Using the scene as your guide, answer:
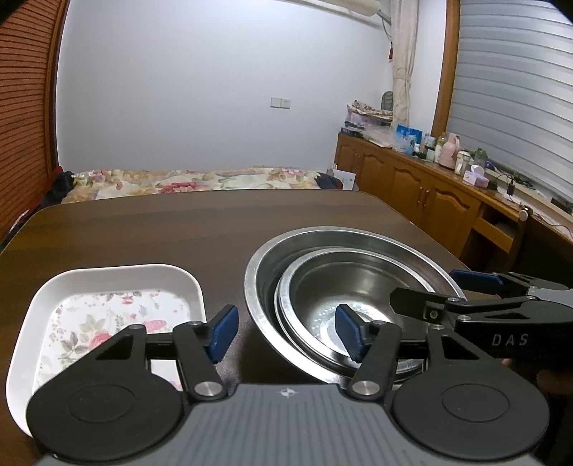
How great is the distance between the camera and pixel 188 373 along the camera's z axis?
2.59 inches

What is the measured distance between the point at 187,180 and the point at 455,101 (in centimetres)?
186.3

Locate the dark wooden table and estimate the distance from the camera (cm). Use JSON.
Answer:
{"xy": [179, 229], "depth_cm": 31.8}

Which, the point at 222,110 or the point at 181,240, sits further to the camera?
the point at 222,110

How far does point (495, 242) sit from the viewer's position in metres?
0.966

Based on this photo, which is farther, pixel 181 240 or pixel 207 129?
pixel 207 129

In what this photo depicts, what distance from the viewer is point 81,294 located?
17.2 centimetres

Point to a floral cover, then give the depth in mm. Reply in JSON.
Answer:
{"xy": [193, 179], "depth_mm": 1247}

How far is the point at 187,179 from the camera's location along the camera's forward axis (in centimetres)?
124.4

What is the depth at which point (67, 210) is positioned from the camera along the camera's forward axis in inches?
12.80

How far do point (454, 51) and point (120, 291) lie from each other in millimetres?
2279

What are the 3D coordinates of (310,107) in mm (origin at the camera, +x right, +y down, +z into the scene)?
(170, -1186, 2001)

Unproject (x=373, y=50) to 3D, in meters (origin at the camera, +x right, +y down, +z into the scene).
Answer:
(0.749, -1.798, 1.827)

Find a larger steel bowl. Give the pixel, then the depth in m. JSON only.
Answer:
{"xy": [287, 251], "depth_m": 0.208}

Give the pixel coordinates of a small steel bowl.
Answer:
(344, 298)

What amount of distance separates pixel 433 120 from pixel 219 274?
203.6cm

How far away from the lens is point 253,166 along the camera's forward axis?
2125 millimetres

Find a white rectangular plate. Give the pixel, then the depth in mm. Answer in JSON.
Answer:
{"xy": [118, 308], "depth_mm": 174}

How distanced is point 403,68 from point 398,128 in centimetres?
53.9

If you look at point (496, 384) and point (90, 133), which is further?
point (90, 133)

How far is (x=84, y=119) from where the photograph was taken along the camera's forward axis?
1411 millimetres

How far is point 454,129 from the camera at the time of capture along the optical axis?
151.4 centimetres
